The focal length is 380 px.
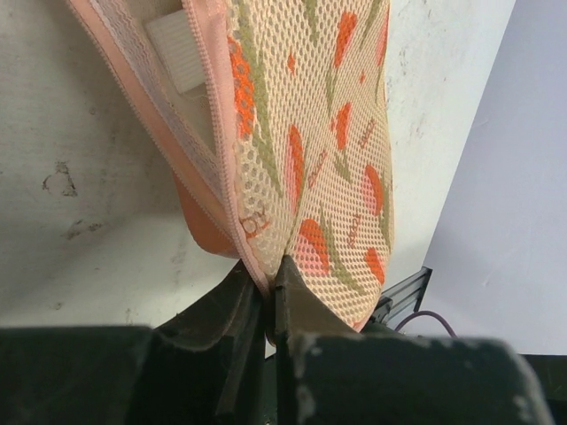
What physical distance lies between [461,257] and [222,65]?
0.688 metres

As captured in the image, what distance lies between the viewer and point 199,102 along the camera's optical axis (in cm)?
10.0

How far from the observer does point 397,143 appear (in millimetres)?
385

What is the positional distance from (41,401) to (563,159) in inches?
28.86

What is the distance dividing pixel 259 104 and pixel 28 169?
8.3 centimetres

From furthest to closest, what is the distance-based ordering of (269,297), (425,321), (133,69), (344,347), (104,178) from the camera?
(425,321), (104,178), (269,297), (133,69), (344,347)

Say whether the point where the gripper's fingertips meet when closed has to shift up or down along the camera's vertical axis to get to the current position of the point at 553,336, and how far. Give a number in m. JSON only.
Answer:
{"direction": "down", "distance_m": 0.182}

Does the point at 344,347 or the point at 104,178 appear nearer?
the point at 344,347

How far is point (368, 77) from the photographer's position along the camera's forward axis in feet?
0.612

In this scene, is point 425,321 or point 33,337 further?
point 425,321

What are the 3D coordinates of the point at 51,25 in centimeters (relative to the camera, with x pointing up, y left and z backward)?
(5.9, 7.3, -12.0)

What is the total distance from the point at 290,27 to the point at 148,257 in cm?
12.0

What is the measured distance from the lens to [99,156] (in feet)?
0.477

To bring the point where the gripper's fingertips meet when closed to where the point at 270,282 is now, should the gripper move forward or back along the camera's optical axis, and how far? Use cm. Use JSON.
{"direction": "back", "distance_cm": 3.4}

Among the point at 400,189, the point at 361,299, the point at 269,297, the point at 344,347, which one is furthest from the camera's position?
the point at 400,189

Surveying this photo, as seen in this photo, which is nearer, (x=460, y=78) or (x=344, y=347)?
(x=344, y=347)

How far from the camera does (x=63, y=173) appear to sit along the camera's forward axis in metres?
0.137

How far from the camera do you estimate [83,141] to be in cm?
13.9

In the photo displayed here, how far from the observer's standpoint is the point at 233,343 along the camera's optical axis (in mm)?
68

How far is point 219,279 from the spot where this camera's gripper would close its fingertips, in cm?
9.0

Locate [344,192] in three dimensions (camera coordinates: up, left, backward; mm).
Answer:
(10, -29, -185)

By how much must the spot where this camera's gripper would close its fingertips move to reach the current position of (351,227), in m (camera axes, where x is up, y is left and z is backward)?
(0.012, -0.039, -0.040)

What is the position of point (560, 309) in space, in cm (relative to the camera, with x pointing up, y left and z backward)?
(-15.5, -44.2, -60.3)

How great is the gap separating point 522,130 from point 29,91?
0.695 m

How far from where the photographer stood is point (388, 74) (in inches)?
12.57

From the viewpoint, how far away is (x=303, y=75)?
0.428ft

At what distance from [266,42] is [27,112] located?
80 mm
